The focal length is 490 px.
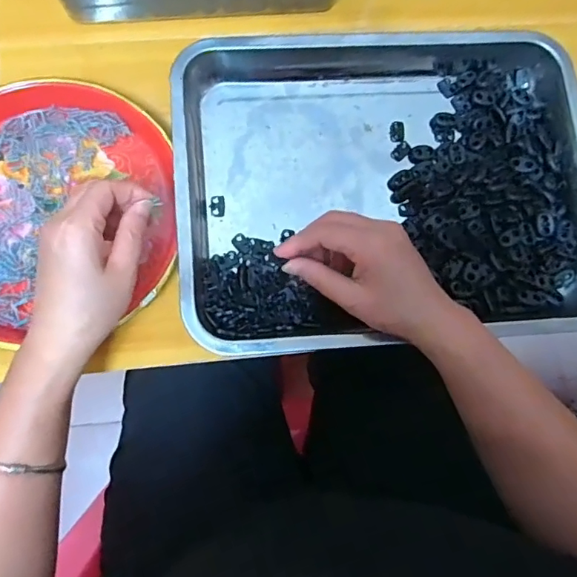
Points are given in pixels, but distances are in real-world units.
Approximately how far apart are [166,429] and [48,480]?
167mm

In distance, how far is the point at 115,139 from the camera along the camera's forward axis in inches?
16.38

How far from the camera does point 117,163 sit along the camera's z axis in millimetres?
412

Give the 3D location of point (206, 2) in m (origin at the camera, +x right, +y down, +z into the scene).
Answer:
(-0.075, -0.263, 0.425)

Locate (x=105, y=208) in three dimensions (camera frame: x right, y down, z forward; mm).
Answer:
(-118, -52, 306)

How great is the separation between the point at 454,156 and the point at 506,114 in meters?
0.067

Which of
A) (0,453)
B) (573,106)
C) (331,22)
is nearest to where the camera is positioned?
(0,453)

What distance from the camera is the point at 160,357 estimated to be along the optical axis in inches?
15.66

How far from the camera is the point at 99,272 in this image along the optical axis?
295mm

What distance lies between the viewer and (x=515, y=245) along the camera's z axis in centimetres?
43.8

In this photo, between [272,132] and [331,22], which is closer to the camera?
[272,132]

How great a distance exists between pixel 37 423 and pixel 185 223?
0.174 meters

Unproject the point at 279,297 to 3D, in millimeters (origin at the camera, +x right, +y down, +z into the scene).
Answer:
(-8, 7, 408)

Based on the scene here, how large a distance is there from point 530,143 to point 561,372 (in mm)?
820

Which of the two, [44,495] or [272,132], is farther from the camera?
[272,132]

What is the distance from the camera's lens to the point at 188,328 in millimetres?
368

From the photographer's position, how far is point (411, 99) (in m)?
0.468

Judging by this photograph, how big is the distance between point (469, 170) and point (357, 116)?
111 mm

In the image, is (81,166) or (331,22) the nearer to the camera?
(81,166)

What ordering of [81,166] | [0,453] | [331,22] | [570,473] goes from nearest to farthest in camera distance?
[0,453] < [570,473] < [81,166] < [331,22]

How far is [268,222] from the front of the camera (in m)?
0.427

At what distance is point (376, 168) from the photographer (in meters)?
0.453

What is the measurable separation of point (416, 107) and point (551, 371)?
0.871 m
